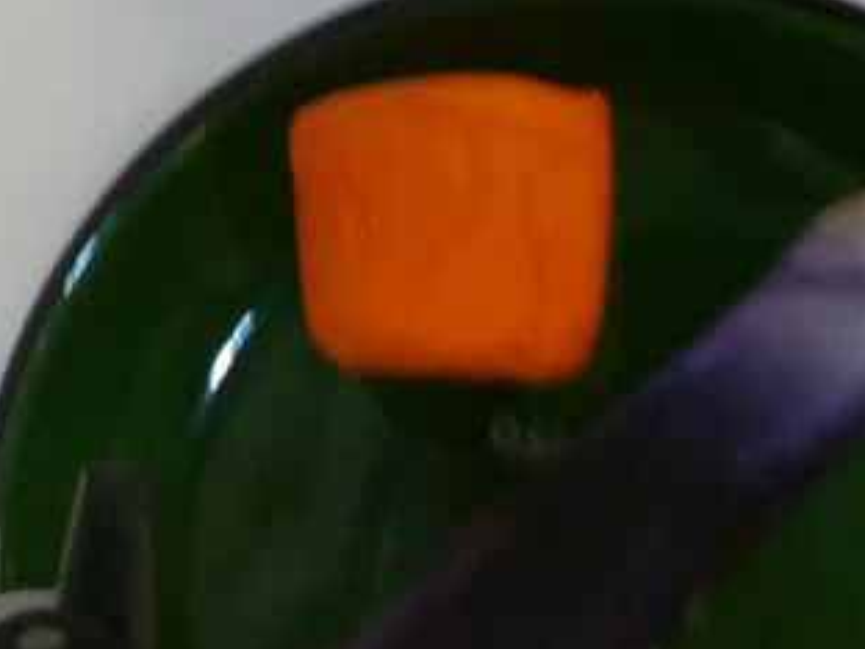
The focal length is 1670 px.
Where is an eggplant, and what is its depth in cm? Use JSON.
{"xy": [702, 442], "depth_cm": 28.7}
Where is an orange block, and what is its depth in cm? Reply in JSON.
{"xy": [456, 228], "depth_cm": 28.5}
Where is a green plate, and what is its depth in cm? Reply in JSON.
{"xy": [120, 384], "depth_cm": 34.3}
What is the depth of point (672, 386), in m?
0.292
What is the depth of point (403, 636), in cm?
28.6
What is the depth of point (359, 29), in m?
0.332
